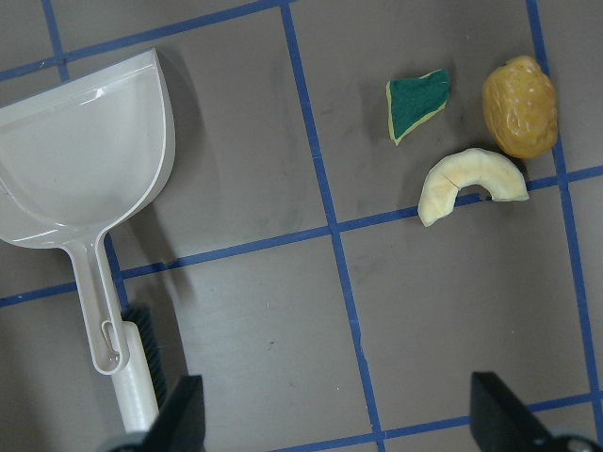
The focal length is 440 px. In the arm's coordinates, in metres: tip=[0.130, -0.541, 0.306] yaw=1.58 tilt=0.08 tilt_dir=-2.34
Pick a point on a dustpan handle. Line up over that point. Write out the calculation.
Dustpan handle: pixel (99, 303)
Where the gripper would land: (333, 267)
Offset right in the picture ≈ -0.218 m
Offset up in the picture ≈ -0.022 m
Picture right, in the arm's axes = (cos(yaw), sin(yaw)) = (cos(1.58), sin(1.58)) = (-0.009, 1.000)
Picture up, in the arm's axes = (-sin(yaw), cos(yaw)) = (-1.000, -0.009)
Move = offset right * picture right + offset up * picture up = -0.218 * (-0.009, 1.000) + (-0.022) * (-1.000, -0.009) = (0.024, -0.218) m
New position = tip + move = (0.130, -0.541) + (0.024, -0.218) = (0.154, -0.759) m
Distance to move = sqrt(0.024^2 + (-0.218)^2) = 0.219 m
Lined up before the move (within 0.02 m)? 0.219 >= 0.02, so no
